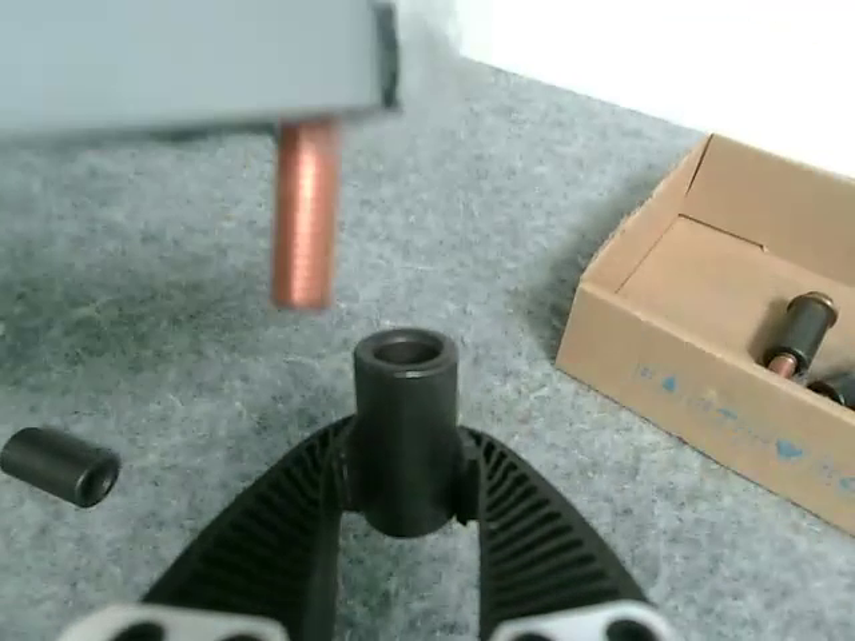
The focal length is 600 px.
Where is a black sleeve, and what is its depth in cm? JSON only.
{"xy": [405, 422], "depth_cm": 10.3}
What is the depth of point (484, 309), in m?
0.287
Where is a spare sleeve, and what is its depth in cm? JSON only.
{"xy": [60, 465], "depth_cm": 19.9}
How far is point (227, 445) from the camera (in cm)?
22.6
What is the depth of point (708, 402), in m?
0.222
